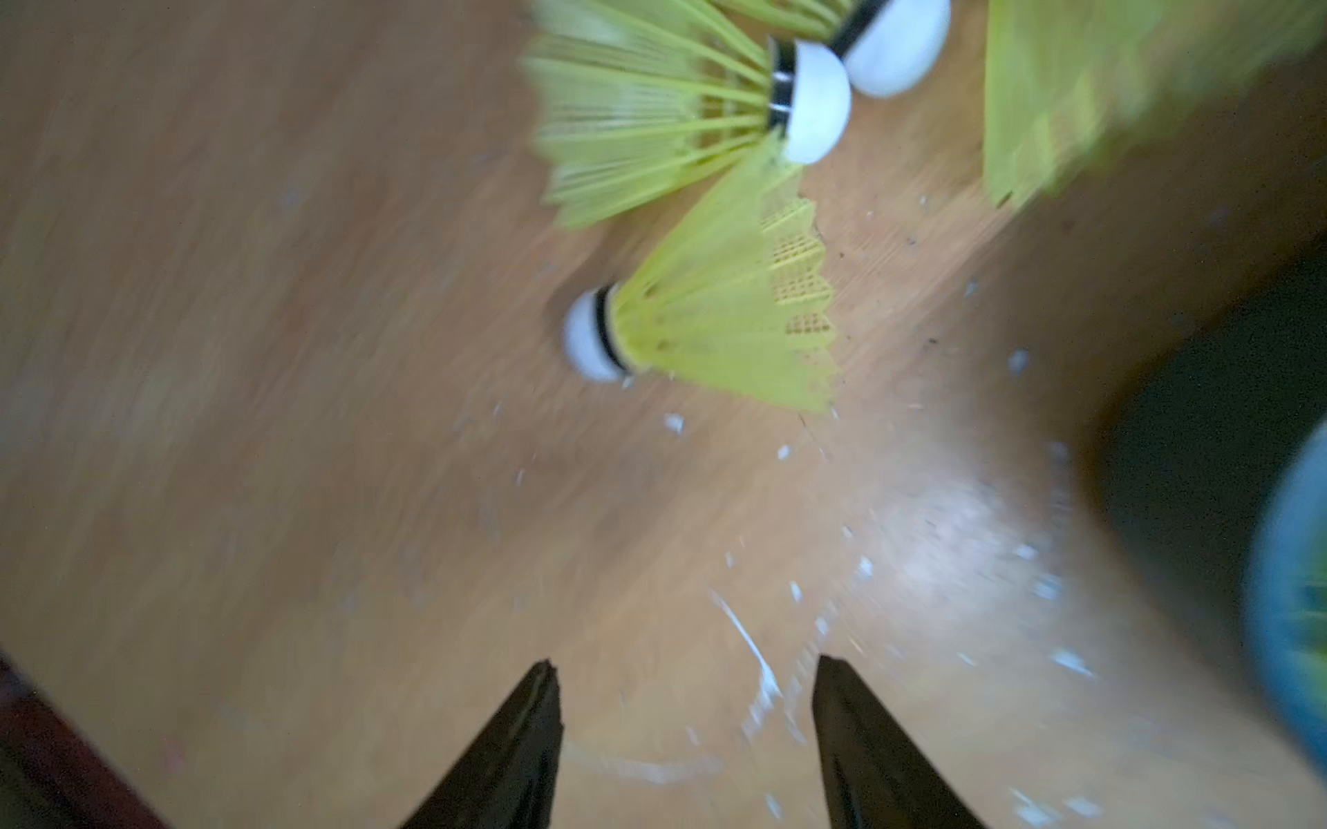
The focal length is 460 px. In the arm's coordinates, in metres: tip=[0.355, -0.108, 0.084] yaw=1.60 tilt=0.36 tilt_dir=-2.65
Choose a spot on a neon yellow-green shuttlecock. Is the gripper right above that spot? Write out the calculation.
Neon yellow-green shuttlecock: at (1099, 73)
Going straight down, the gripper lands at: (709, 533)
Offset right in the image ≈ 0.104 m
Offset up in the image ≈ 0.130 m
Image right, in the arm's axes = (cos(yaw), sin(yaw)) = (cos(1.60), sin(1.60)) = (-0.029, 1.000)
Image up, in the arm's axes = (-sin(yaw), cos(yaw)) = (-1.000, -0.029)
Move = offset right × image right + offset up × image up = 0.104 × (-0.029, 1.000) + 0.130 × (-1.000, -0.029) = (-0.133, 0.100) m
Goal = tip + move = (0.355, -0.108) + (-0.133, 0.100) = (0.222, -0.008) m
Length of the move = √((-0.133)² + 0.100²) = 0.166 m
Lined up (within 0.02 m)? 0.166 ≥ 0.02, so no
